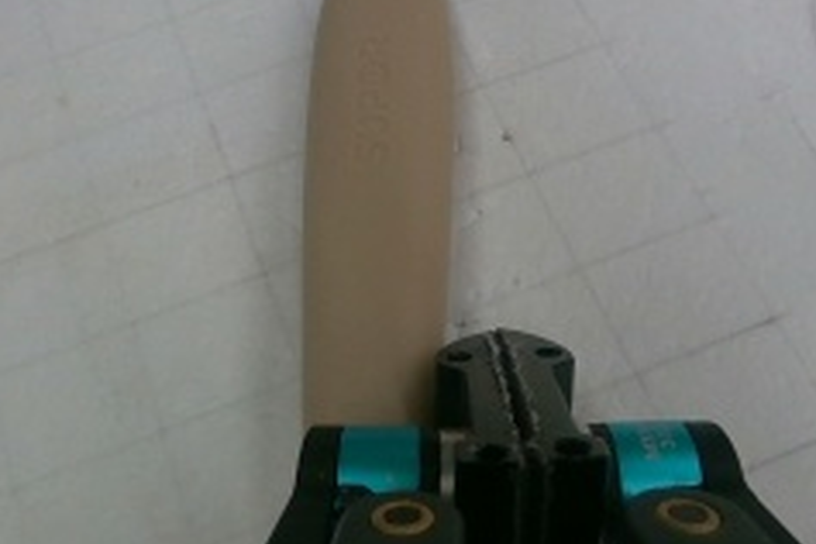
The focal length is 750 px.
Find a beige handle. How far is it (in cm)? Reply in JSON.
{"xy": [380, 111], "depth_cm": 11.6}
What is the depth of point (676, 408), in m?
0.11
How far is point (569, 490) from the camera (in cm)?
7.3
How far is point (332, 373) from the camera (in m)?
0.10
